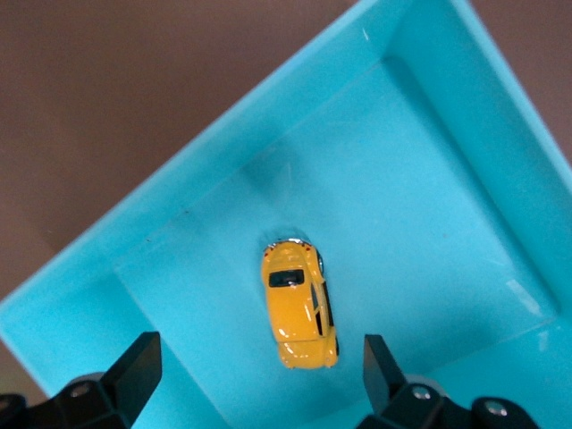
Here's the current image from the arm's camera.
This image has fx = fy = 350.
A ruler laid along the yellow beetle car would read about 9.8 cm.
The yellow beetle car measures 4.5 cm across.
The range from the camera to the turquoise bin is 24.2 cm.
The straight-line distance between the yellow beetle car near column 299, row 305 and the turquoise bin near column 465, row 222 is 13.0 cm.
